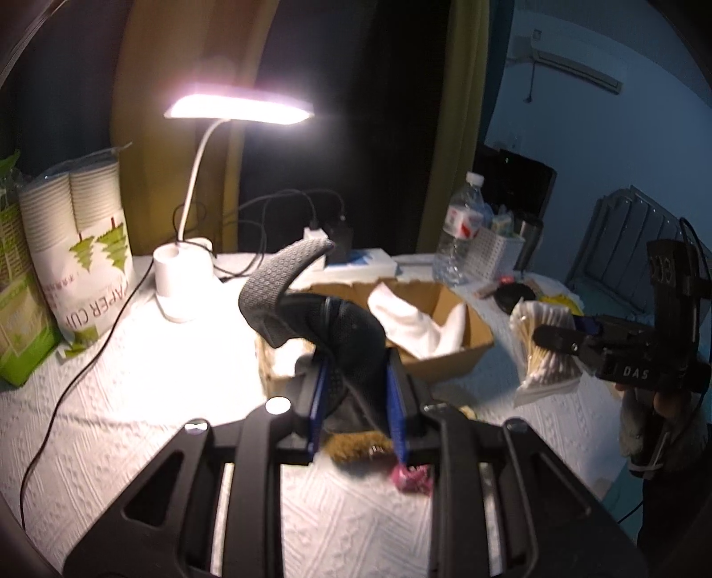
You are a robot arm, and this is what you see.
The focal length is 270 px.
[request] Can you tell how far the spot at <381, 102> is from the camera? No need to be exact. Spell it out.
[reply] Seventy-nine centimetres
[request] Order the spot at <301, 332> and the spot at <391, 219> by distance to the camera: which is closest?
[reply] The spot at <301, 332>
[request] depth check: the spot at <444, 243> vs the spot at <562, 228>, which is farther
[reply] The spot at <562, 228>
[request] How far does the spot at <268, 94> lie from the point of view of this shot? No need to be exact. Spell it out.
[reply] Eighteen centimetres
